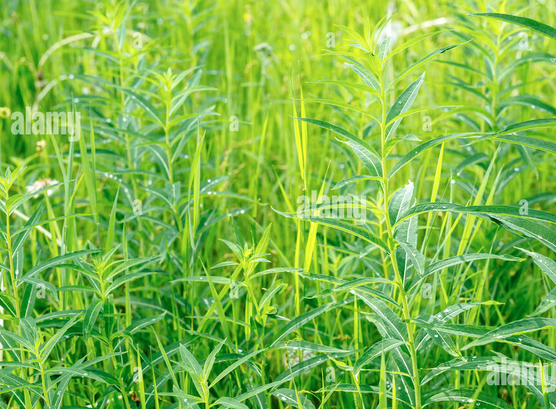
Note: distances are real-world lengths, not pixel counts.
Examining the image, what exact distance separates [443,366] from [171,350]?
687 mm

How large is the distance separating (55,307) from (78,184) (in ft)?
1.70

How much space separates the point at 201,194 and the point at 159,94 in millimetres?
514

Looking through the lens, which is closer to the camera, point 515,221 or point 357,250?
point 515,221

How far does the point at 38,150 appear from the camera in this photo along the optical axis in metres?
2.60

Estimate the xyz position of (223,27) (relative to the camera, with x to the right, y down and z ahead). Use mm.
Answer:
(-276, -912, 3504)

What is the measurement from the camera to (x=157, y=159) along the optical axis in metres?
2.13

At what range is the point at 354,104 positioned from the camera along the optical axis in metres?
2.28

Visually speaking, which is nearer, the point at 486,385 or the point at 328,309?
the point at 328,309

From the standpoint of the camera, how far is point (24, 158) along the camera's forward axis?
2869mm

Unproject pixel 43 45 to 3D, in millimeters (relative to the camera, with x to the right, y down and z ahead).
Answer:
(-1229, -832, 3650)

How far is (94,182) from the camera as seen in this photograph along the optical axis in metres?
1.95

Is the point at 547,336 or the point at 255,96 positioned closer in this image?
the point at 547,336

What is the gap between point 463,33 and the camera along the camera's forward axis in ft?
7.74

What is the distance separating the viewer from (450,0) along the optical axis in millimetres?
3822

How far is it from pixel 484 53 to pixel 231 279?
1166mm

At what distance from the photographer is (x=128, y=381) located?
1708 millimetres

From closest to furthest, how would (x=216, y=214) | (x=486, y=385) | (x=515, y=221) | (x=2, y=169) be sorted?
(x=515, y=221), (x=486, y=385), (x=216, y=214), (x=2, y=169)

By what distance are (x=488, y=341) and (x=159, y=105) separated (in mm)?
1739

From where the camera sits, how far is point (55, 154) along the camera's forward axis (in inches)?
104

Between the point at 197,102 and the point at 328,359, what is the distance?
1778mm

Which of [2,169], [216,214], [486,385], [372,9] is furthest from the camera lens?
[372,9]

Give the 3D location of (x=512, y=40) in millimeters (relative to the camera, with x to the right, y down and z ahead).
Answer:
(776, -542, 2168)
